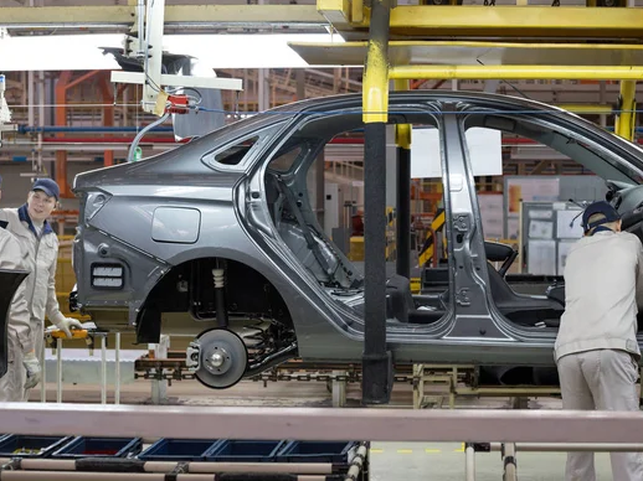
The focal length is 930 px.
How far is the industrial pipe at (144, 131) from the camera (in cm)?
543.8
